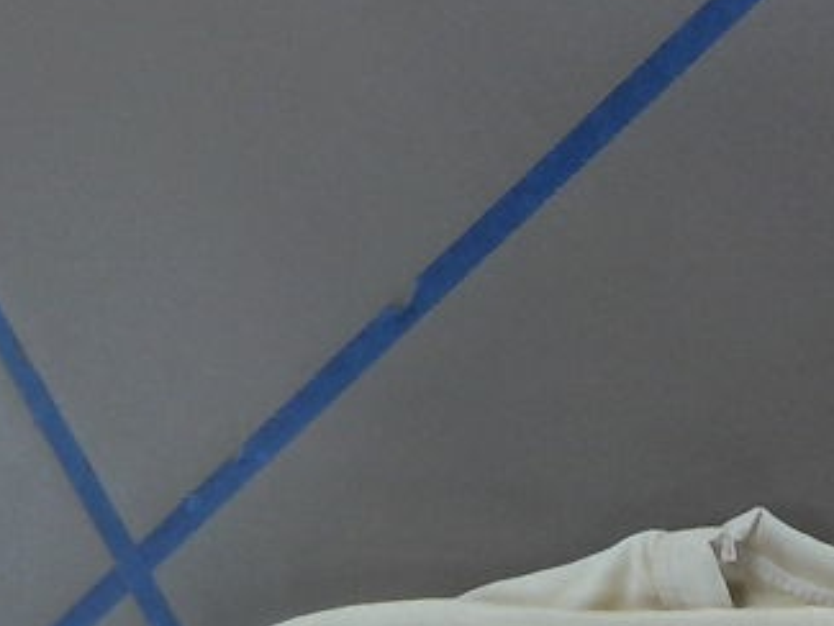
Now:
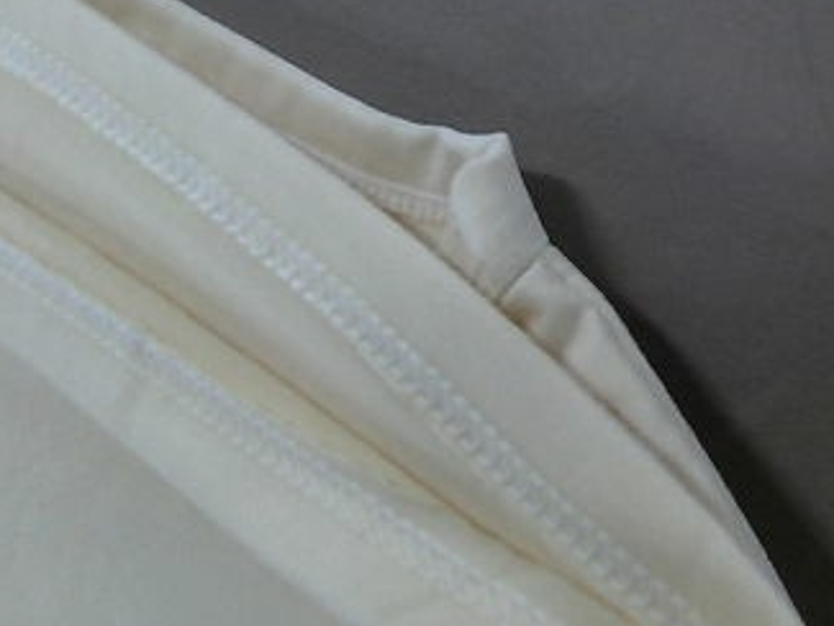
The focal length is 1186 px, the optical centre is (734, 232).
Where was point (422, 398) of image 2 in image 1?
out of view
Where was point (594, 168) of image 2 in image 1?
out of view
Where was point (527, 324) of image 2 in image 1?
out of view
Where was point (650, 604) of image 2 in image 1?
out of view
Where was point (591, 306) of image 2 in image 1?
out of view
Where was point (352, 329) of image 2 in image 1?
out of view
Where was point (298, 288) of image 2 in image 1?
out of view
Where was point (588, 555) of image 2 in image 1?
out of view
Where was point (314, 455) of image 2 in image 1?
out of view
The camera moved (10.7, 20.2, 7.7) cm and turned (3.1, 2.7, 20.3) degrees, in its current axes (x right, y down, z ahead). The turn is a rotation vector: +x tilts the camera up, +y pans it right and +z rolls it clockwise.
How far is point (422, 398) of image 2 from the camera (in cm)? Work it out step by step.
Same point in image 1: out of view, so can't triangulate
Estimated depth ≈ 19.9 cm
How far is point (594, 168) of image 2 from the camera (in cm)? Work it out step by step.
Same point in image 1: out of view, so can't triangulate
Estimated depth ≈ 20.6 cm
